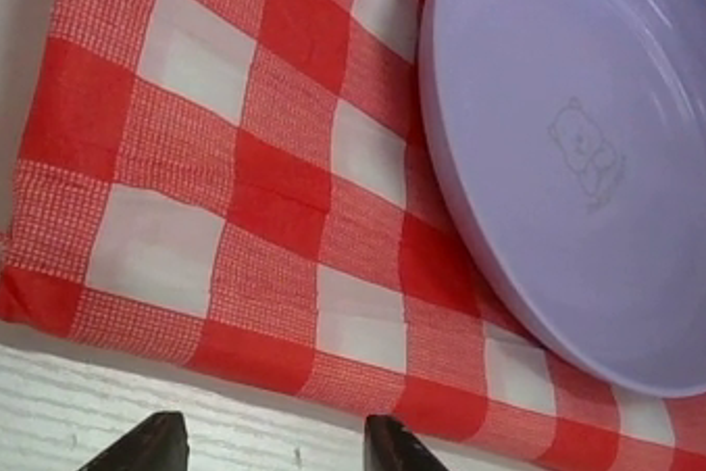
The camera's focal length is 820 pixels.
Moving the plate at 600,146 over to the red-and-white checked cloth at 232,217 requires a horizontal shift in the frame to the left.
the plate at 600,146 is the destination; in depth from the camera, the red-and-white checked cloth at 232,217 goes farther
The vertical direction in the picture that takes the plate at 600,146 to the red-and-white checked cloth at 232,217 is down.
